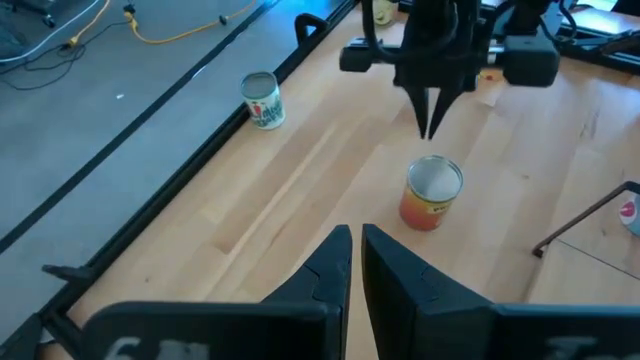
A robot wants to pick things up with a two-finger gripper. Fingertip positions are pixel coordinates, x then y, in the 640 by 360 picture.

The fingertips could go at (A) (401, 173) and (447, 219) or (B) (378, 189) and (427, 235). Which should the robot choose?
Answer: A

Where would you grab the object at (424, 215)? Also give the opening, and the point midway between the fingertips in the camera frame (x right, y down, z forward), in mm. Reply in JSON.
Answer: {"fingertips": [[398, 178], [463, 201]], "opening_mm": 88, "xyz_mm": [144, 9, 434]}

